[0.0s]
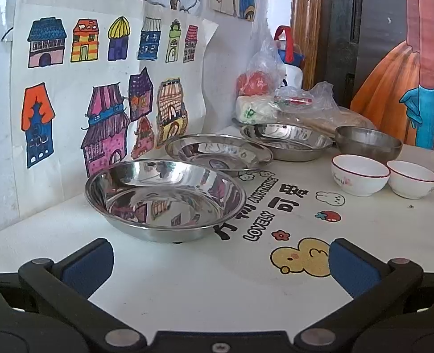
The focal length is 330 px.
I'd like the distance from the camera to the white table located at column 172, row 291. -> about 25 cm
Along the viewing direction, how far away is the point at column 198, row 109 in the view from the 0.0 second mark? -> about 59 cm
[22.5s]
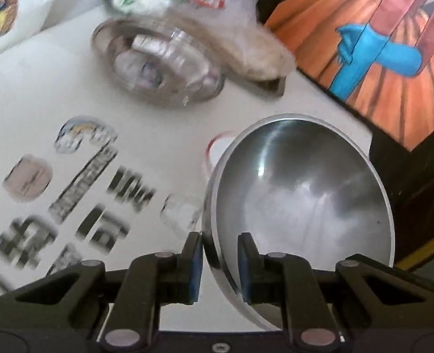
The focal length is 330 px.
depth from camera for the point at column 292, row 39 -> about 83 cm
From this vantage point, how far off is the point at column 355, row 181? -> about 19 cm
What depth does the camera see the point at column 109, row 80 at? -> about 35 cm
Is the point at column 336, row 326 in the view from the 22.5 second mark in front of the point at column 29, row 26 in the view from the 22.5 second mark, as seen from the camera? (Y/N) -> Y
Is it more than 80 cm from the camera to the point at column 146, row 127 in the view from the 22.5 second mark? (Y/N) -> N
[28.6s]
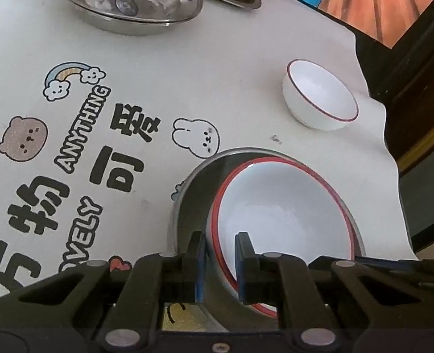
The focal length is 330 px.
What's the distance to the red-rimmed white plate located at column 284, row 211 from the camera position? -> about 19 cm
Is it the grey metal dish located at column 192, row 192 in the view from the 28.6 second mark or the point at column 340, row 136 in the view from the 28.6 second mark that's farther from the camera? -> the point at column 340, row 136 in the view from the 28.6 second mark
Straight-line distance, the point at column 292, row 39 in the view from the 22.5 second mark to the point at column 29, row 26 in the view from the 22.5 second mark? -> about 70 cm
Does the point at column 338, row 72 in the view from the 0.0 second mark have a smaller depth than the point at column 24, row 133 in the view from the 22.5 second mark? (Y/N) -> N
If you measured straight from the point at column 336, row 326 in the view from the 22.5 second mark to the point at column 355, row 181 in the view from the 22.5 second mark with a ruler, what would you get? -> about 15 cm
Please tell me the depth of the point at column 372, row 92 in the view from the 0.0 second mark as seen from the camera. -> about 97 cm
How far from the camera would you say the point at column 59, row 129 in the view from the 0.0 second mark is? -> about 33 cm
